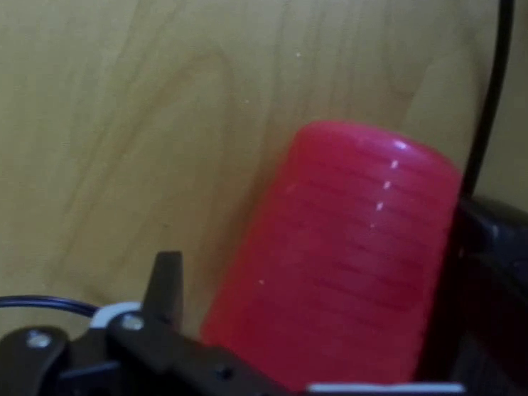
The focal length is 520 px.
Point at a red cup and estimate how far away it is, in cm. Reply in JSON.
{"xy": [323, 303], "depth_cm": 15.6}
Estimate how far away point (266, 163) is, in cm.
21.2
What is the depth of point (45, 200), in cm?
21.0
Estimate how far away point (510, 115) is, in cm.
21.3
